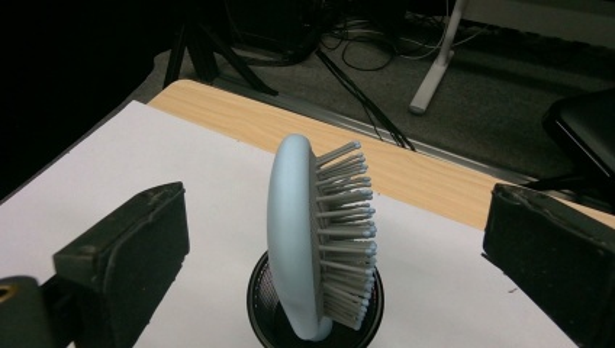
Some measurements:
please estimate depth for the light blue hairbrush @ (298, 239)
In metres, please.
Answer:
0.104
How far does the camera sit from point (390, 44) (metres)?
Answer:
1.692
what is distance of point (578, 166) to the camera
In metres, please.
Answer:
0.723
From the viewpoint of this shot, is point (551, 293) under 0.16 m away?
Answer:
Yes.
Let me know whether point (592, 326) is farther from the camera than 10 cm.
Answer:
No.
